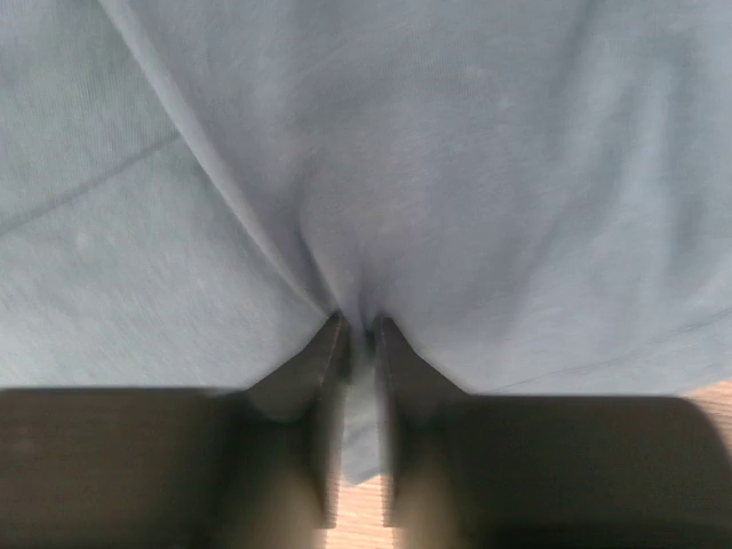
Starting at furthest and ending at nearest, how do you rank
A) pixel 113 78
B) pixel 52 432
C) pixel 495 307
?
1. pixel 495 307
2. pixel 113 78
3. pixel 52 432

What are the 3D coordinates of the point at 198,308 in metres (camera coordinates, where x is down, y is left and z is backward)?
(0.011, 0.055, -0.146)

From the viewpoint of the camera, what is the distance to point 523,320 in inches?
5.86

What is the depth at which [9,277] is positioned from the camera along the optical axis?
0.464ft

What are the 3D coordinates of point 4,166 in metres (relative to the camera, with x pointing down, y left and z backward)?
(-0.031, 0.105, -0.128)

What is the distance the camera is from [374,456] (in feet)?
0.547

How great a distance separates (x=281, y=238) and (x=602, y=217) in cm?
9.8

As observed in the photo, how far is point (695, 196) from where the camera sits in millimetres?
134

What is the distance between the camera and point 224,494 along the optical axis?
3.6 centimetres

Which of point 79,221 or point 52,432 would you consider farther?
point 79,221

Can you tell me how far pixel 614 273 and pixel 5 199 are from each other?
0.189 m

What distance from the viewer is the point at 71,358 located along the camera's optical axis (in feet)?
0.499

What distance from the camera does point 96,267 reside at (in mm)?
141

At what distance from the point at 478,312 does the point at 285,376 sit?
78 mm

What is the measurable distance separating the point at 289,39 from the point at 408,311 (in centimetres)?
8.7

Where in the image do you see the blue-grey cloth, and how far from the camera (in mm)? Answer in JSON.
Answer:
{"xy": [399, 138], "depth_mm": 128}

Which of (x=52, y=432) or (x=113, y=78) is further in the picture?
(x=113, y=78)

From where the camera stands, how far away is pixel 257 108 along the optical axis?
0.404 feet
